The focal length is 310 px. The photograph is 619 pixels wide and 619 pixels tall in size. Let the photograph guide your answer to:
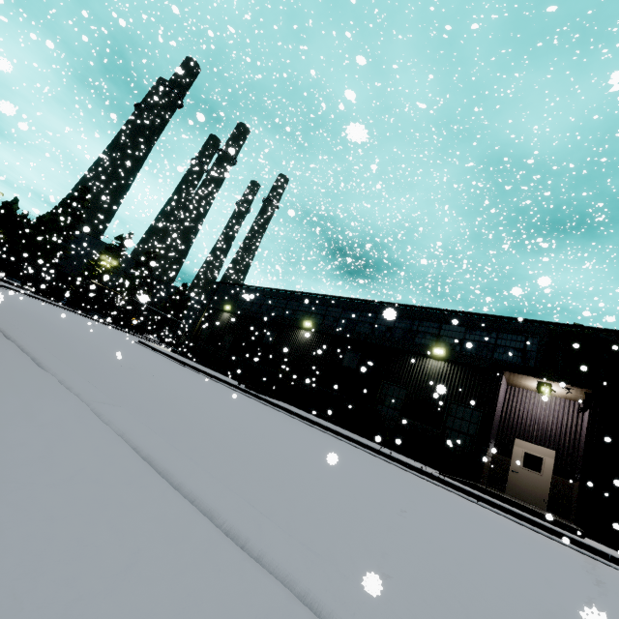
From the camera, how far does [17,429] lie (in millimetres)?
1638

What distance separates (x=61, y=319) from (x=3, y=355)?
16884mm

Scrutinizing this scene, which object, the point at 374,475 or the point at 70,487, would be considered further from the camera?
the point at 374,475

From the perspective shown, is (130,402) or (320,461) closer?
(130,402)

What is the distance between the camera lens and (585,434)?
11922 mm

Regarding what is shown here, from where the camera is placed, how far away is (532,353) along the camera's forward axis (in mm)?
14133

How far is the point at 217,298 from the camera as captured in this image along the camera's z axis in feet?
97.4

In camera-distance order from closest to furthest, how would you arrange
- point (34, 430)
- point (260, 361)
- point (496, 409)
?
point (34, 430), point (496, 409), point (260, 361)

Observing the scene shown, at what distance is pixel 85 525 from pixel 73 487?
27 cm

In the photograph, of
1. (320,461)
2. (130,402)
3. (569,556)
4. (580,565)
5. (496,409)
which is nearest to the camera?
(130,402)

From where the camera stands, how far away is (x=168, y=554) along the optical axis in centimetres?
117

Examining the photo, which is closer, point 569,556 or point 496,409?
point 569,556

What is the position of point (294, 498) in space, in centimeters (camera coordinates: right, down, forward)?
(-16, 198, 325)

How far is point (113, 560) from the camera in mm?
1018

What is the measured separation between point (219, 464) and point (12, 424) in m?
2.06

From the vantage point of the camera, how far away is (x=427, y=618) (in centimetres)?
198

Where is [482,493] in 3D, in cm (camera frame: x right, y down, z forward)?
(628, 670, 1125)

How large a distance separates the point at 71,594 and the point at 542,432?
18143 millimetres

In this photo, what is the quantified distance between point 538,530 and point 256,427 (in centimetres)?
878

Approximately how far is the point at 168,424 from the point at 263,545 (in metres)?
3.23

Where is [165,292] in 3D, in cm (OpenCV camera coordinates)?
(-3428, -404, 7388)

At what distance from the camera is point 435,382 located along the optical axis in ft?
51.5

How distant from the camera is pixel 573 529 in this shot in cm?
969
